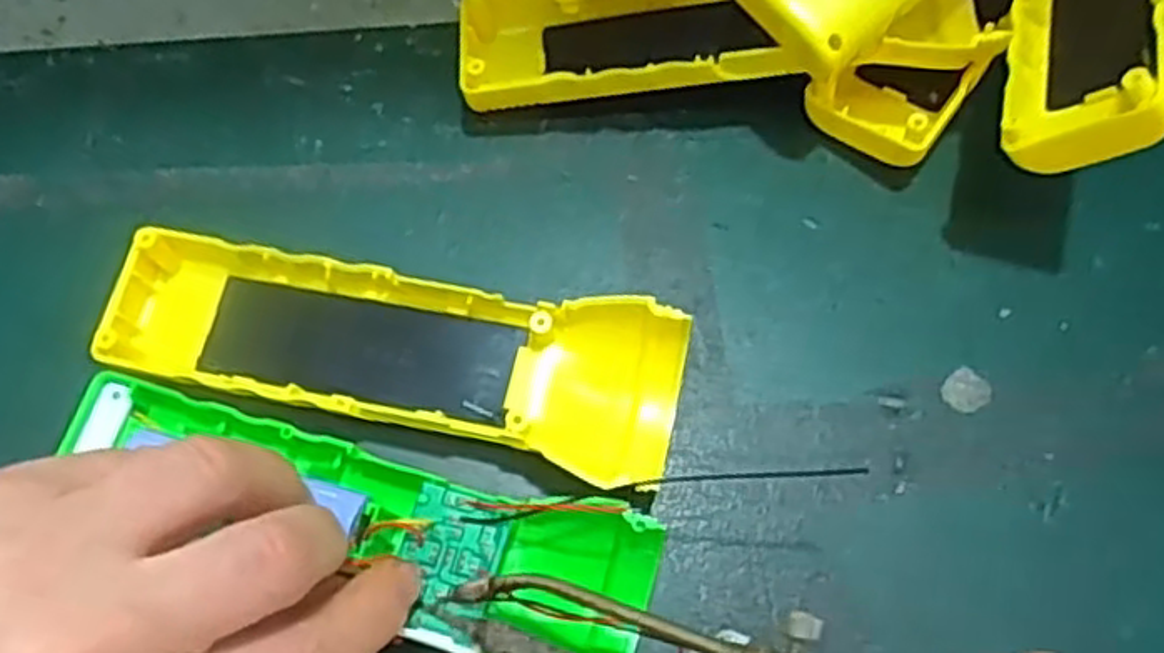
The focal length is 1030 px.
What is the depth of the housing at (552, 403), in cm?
29.4
